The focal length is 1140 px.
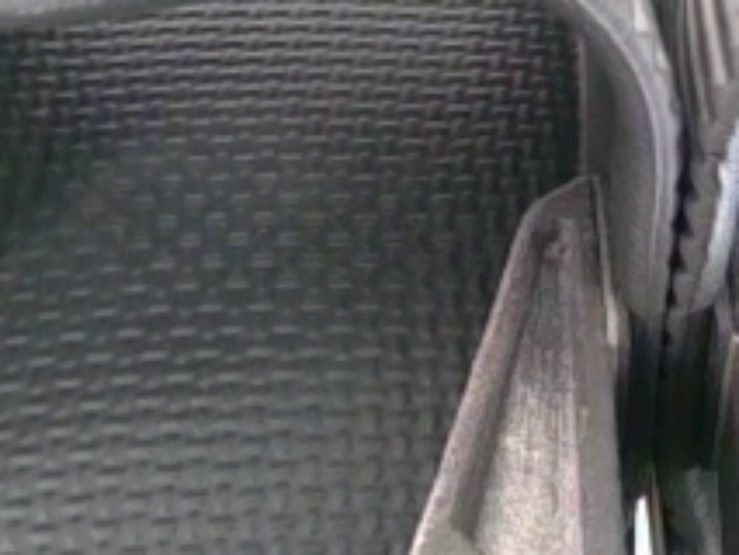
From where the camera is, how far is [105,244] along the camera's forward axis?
17.0cm

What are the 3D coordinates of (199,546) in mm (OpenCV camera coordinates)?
(-21, 34, 150)

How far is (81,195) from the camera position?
172mm

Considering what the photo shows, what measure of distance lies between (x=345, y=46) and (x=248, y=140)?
19mm

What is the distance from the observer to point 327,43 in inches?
6.64

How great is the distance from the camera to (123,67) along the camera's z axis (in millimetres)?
176

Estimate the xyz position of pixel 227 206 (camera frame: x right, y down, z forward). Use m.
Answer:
(-0.020, -0.010, 0.168)

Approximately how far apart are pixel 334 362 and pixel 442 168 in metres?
0.03

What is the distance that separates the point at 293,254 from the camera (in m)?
0.17

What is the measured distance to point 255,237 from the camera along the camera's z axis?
166mm

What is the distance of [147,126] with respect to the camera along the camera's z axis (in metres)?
0.17

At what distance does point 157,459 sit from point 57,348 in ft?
0.07

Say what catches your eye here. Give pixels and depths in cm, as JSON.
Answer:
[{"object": "black slippers", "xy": [130, 522], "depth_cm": 15.4}]

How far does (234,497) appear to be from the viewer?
5.99 inches

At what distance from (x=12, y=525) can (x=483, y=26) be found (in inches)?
3.59
